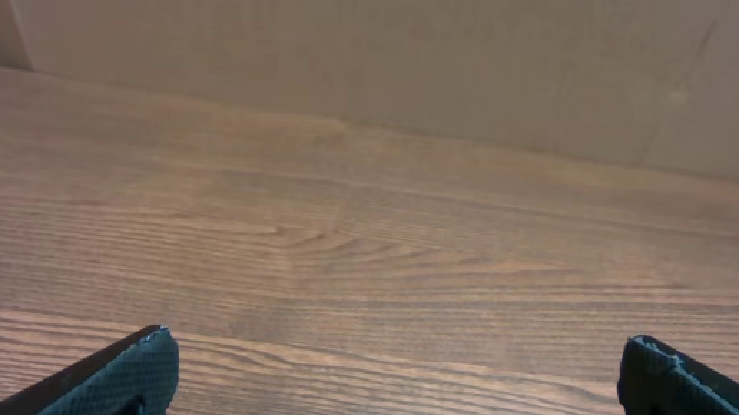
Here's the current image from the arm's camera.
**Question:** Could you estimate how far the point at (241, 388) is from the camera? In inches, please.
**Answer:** 10.9 inches

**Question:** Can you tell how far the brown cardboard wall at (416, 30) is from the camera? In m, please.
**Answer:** 0.537 meters

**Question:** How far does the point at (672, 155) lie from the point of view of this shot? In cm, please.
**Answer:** 60.4 centimeters

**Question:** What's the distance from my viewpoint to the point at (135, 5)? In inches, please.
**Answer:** 21.8 inches

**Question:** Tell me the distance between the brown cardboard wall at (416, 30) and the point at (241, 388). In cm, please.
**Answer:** 42.7 centimeters

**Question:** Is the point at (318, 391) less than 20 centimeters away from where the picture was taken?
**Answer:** no

